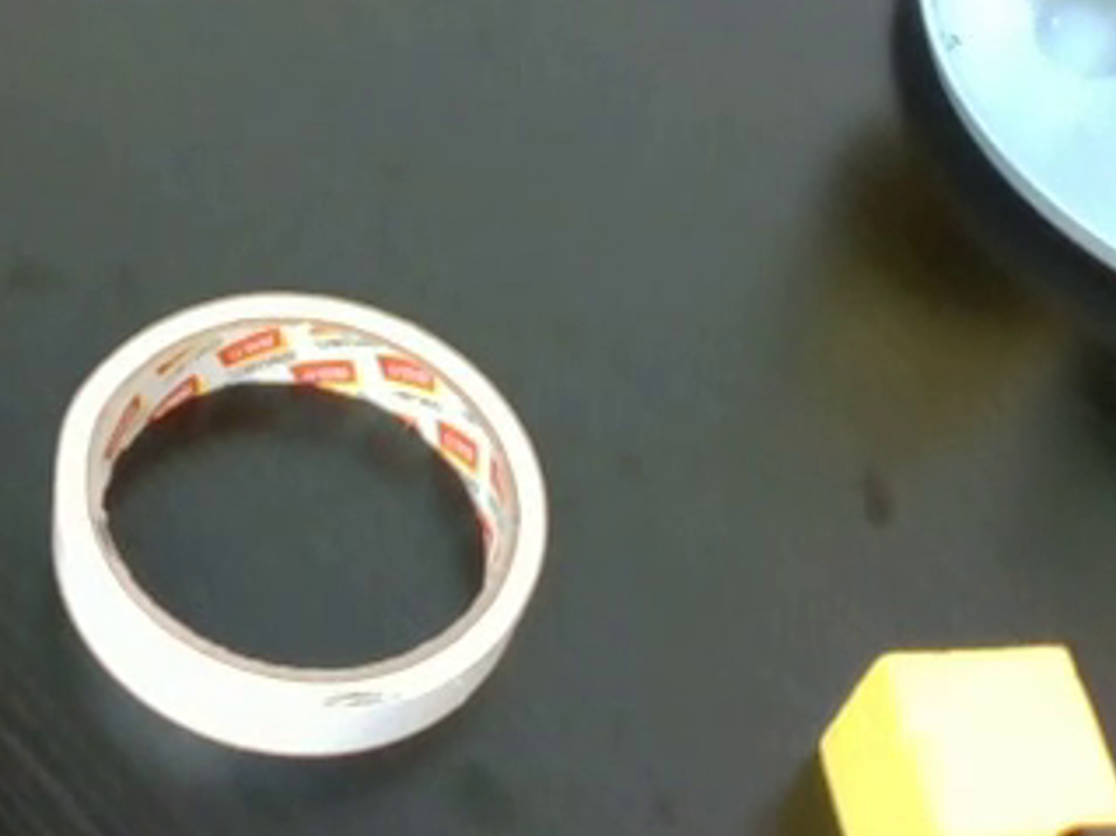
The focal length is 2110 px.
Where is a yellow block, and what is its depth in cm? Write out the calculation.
Position in the image: (967, 774)
Edges: (838, 821), (1105, 736)
Span in the image = √((1105 - 838)² + (821 - 736)²) = 280 px
True span ≈ 4.6 cm
Distance from the camera = focal length · true span / span in the image = 2110 · 4.6 / 280 = 34.7 cm
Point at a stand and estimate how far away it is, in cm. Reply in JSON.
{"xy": [1110, 141], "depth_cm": 47.6}
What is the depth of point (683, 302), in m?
0.433
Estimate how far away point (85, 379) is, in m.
0.398
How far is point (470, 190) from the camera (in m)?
0.441
